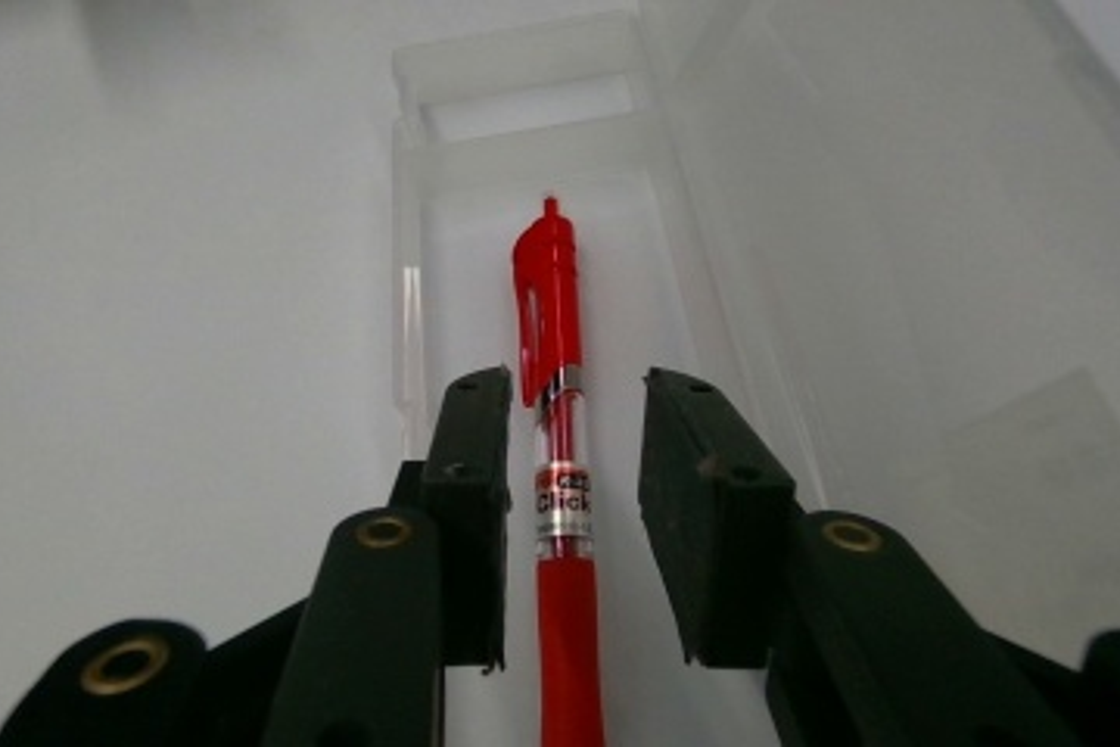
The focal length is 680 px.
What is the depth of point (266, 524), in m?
0.155
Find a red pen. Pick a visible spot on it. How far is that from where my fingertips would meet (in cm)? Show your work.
Where the fingertips would meet: at (562, 425), depth ~ 11.2 cm
Red pen: at (546, 247), depth ~ 16.5 cm
Forward = object depth - fingertip depth = 16.5 - 11.2 = 5.3 cm
Right of the fingertips ~ 0.0 cm
Down from the fingertips ~ -3.9 cm
Total distance = sqrt(forward**2 + right**2 + down**2) = sqrt(5.3**2 + 0.0**2 + (-3.9)**2) = 6.6 cm
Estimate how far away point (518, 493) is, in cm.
15.1
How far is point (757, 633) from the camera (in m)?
0.077
